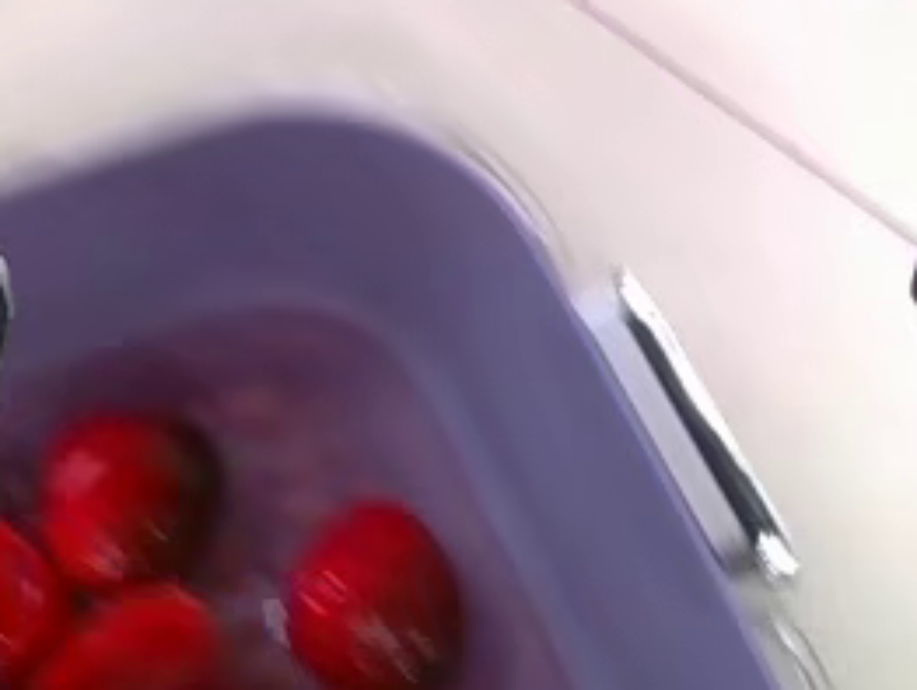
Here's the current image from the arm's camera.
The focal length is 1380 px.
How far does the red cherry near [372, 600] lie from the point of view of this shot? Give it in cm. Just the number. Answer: 20.8
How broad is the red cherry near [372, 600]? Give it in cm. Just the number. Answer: 2.8
